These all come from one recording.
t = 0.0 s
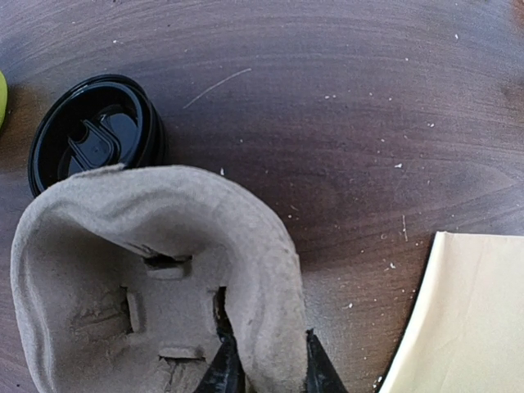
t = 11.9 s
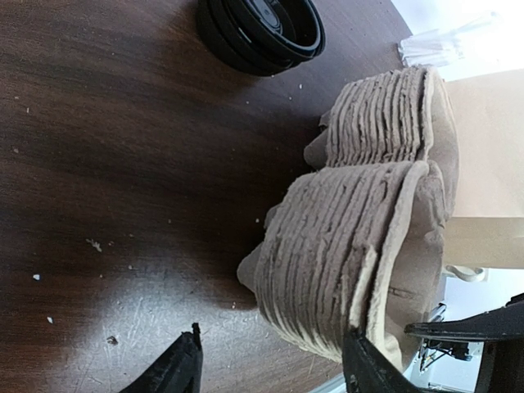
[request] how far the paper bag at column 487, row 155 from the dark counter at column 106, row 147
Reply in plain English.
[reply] They're about 304 mm apart.
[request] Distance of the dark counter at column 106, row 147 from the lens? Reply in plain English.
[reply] I'd say 122 mm.
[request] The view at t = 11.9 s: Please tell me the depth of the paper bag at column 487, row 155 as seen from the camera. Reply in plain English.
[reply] I'd say 205 mm.
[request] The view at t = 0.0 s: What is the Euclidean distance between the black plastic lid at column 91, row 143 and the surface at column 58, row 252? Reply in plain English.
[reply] It's about 96 mm.
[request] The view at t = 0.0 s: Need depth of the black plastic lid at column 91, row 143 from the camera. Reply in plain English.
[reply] Its depth is about 142 mm.
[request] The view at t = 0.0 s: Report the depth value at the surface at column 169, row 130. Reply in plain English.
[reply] Its depth is about 175 mm.
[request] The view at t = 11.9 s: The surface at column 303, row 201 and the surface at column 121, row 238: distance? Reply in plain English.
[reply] 94 mm
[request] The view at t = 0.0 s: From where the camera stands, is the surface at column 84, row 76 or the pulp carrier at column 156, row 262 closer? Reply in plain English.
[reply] The pulp carrier at column 156, row 262.
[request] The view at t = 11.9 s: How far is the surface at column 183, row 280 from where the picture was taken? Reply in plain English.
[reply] Estimated at 151 mm.
